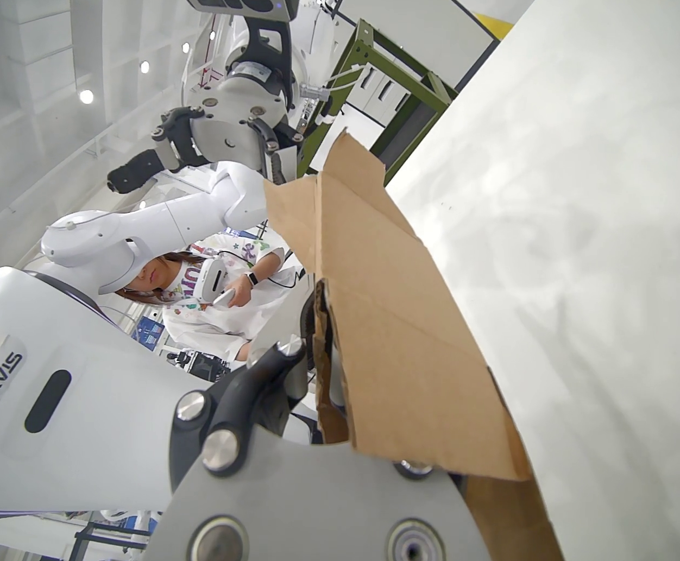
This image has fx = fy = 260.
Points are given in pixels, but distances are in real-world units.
[INFO] the spot at [114, 32] to the spot at [484, 44] dist: 5159 mm
[INFO] front-most of the spot at [78, 492], the spot at [114, 32]: the spot at [78, 492]
[INFO] dist the spot at [134, 172] to the spot at [60, 152]: 5456 mm
[INFO] the spot at [555, 425] depth estimate: 195 mm
[INFO] direct distance the spot at [555, 425]–the spot at [78, 492]: 504 mm
